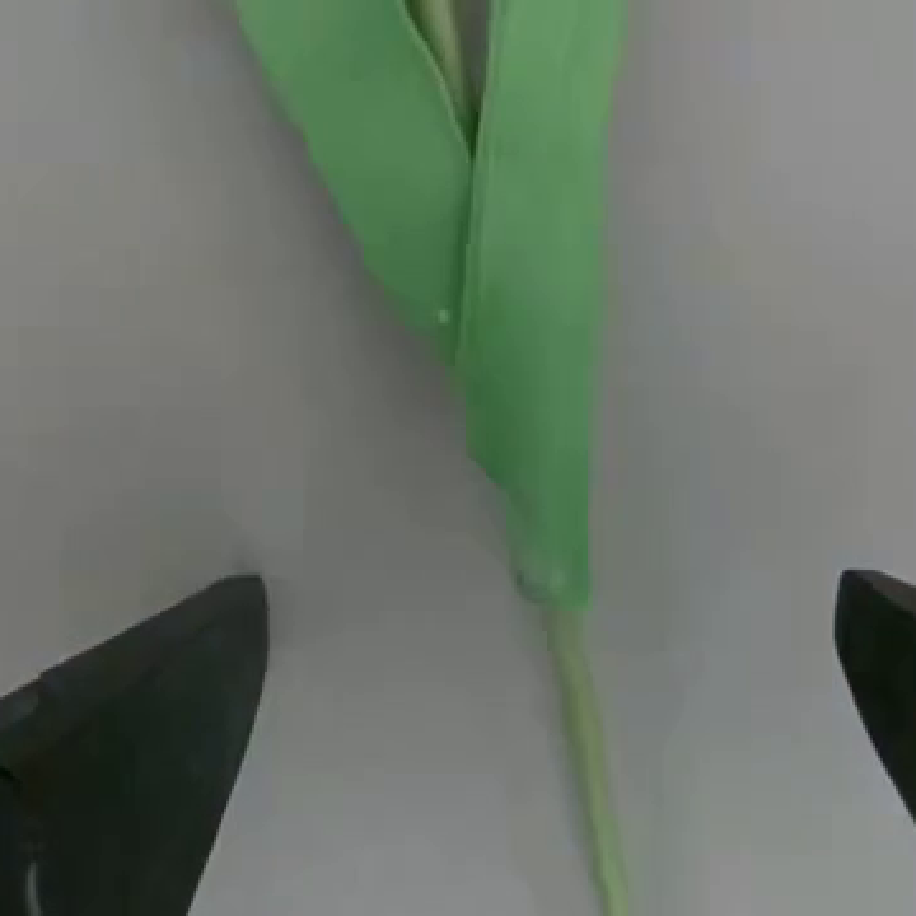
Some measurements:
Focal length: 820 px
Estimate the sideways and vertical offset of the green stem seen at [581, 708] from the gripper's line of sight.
0.4 cm right, then 1.5 cm down
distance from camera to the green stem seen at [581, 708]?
around 11.1 cm
